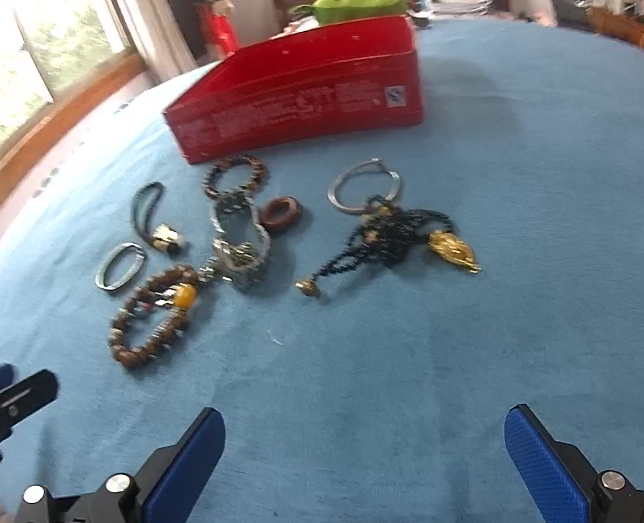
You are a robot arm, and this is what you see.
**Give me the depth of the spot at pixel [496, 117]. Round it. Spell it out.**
twenty-seven centimetres

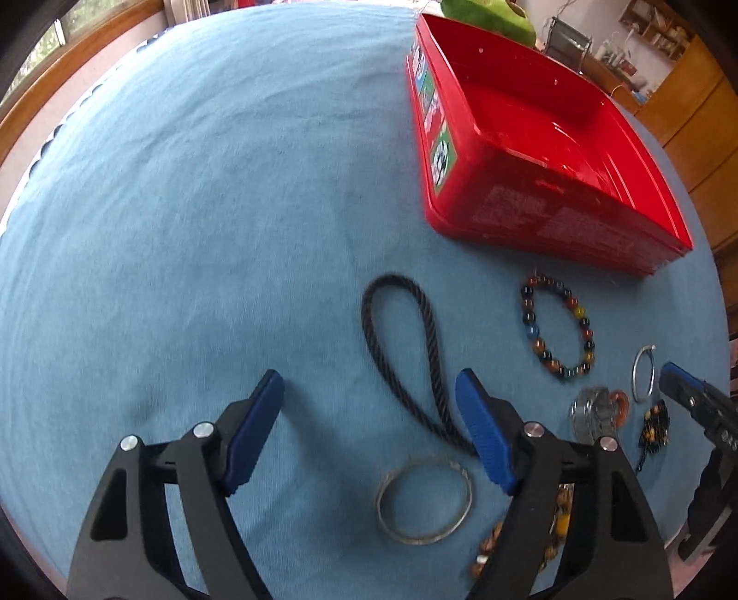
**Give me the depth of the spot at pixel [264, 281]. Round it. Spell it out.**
thirteen centimetres

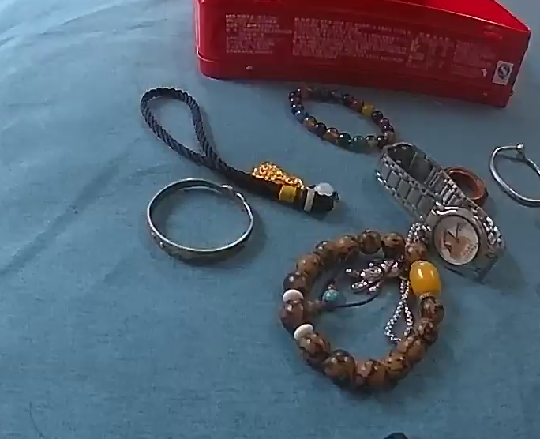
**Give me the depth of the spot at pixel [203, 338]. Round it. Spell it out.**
fourteen centimetres

